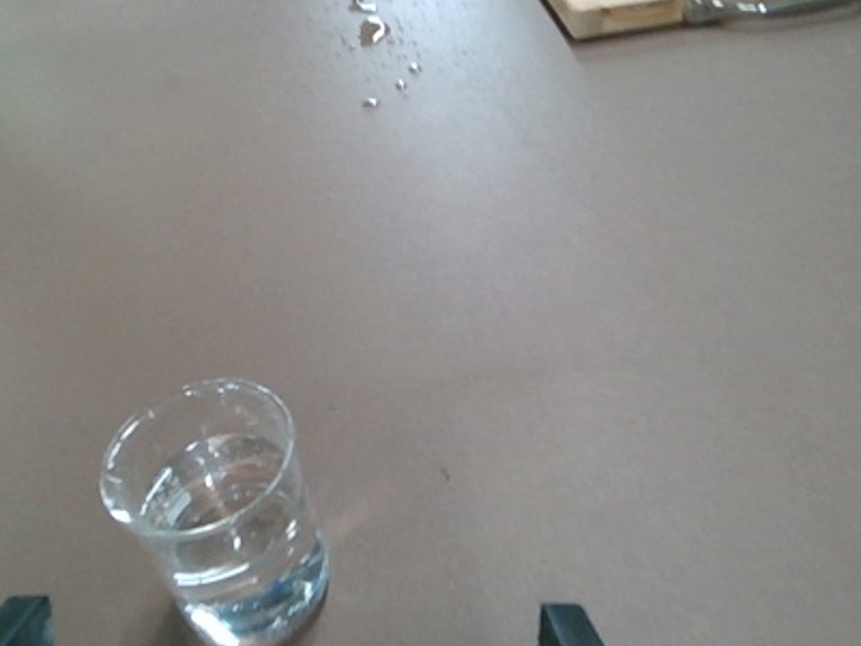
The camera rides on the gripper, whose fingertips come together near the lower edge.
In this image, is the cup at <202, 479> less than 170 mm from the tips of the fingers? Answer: Yes.
